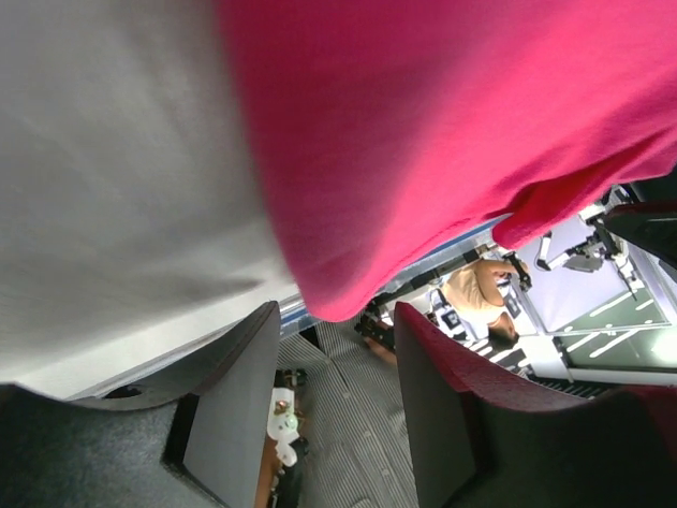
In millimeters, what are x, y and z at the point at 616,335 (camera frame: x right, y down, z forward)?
(2203, 646, 3287)

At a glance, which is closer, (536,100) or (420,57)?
(420,57)

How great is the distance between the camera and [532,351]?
12.999 feet

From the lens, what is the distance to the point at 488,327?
9.999 feet

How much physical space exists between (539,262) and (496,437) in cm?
374.3

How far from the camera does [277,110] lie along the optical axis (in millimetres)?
50

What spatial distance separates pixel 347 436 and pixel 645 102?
2.929ft

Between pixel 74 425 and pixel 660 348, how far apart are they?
3944mm

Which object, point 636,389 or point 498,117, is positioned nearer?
point 636,389

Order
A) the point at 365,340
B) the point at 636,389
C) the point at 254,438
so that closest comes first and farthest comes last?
1. the point at 636,389
2. the point at 254,438
3. the point at 365,340

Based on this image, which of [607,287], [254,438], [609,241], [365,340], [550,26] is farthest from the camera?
[607,287]

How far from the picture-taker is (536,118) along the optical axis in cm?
9.3

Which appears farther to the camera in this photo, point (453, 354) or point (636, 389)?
point (453, 354)

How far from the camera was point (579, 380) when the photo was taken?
3749mm

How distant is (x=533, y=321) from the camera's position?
12.389ft

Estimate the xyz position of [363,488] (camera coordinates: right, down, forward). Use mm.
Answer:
(51, 479, 849)

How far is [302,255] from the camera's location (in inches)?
4.44

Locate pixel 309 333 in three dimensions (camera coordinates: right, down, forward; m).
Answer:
(-0.068, 0.188, 0.995)

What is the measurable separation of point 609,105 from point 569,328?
13.208 feet

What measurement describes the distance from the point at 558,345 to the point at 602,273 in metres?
0.921

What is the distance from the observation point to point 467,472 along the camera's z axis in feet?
0.206

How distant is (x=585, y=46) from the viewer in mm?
68

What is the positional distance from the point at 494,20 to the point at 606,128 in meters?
0.090
